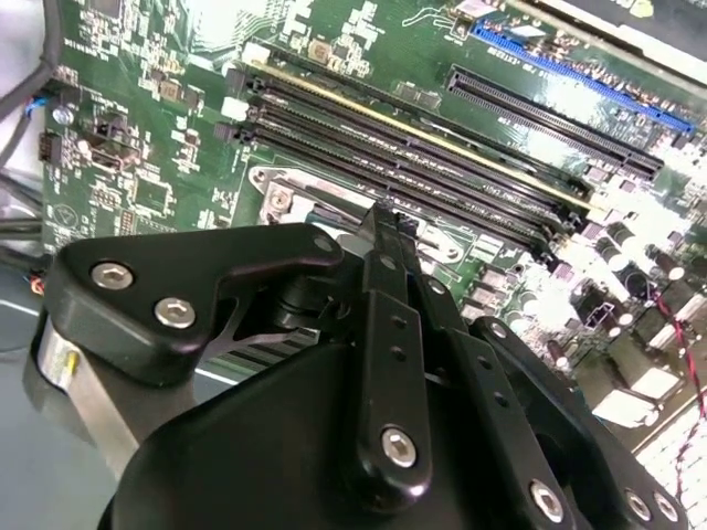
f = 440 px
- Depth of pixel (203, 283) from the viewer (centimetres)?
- about 8.0 centimetres
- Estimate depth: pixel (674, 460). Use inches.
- about 7.4 inches
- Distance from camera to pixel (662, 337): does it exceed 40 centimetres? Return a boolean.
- false
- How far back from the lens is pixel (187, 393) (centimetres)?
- about 7.2 centimetres
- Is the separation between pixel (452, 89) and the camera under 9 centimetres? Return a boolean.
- false
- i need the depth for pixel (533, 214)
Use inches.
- about 7.3 inches
